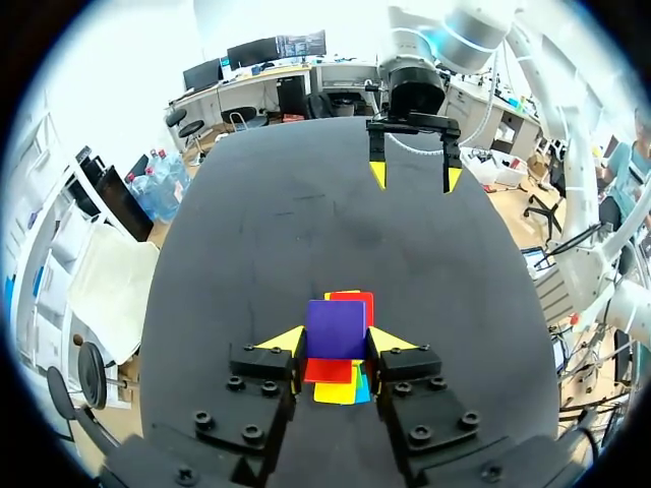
Input: What is the depth separation between the point at (263, 332) and the point at (513, 188), the farther of the two?
Output: 53.1 inches.
Input: How far does the purple cube at (336, 328) lie from the point of view of this shot?
Output: 4.0 inches.
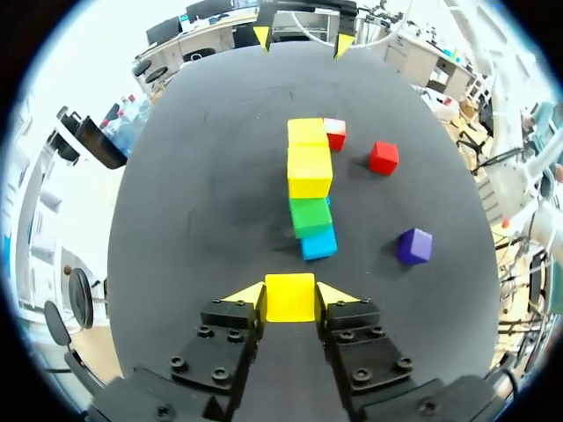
Input: What is the depth separation between the yellow cube at (289, 300) and the point at (305, 205), the farther of the two?
Output: 1.7 inches.
Input: How far does the point at (336, 238) lie from the point of view of this shot?
Output: 7.8 inches.
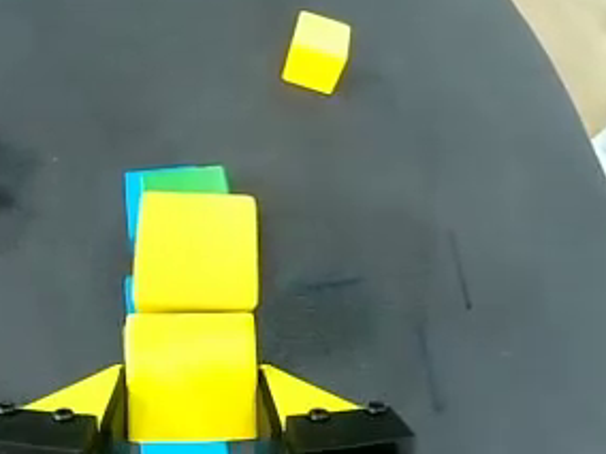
Input: What is the depth separation between the yellow cube at (190, 376) and the point at (500, 282), the farther of the two?
Output: 5.7 inches.
Input: How far does the point at (579, 258) lie from the point of view of this shot?
Output: 10.2 inches.
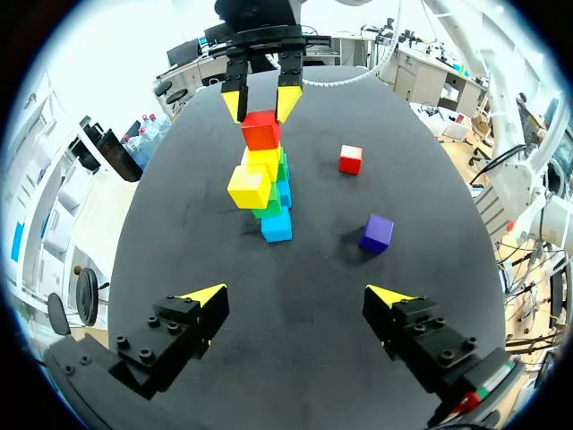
Input: What is the depth separation between the point at (378, 268) and the loose red cube at (351, 159), the farther of the two?
Output: 1.8 inches.
Input: How far does the point at (163, 240) lie from the point of view of this shot?
Output: 9.6 inches.
